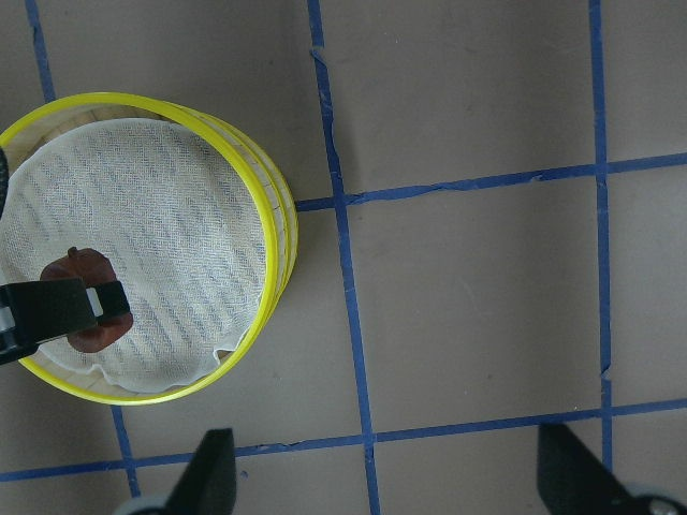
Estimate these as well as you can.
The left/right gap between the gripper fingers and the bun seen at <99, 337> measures 15.7 centimeters left.
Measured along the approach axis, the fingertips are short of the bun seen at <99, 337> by 13.2 centimeters.
